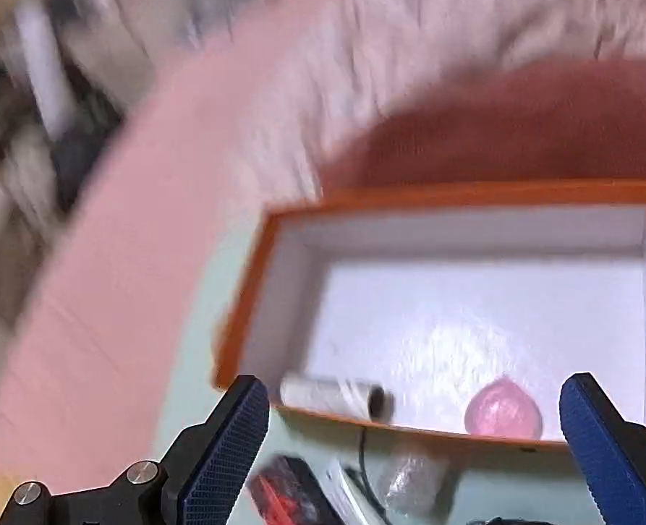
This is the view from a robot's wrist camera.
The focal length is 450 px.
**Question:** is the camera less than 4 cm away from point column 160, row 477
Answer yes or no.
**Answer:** no

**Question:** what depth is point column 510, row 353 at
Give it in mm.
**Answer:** 236 mm

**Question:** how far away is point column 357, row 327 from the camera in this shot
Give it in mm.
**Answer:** 300 mm

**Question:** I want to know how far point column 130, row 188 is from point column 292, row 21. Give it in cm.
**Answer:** 59.1 cm

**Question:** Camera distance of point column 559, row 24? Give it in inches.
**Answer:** 16.5 in

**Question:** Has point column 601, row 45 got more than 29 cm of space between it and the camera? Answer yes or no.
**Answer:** yes

